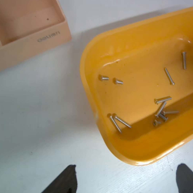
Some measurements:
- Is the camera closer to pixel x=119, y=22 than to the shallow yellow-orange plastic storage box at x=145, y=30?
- no
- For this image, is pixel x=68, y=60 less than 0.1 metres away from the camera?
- no
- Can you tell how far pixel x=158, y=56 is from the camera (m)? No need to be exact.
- 0.23 metres
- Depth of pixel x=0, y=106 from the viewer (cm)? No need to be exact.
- 23 centimetres
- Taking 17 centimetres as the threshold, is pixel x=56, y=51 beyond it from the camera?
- yes
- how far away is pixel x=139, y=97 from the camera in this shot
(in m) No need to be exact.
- 0.22 metres
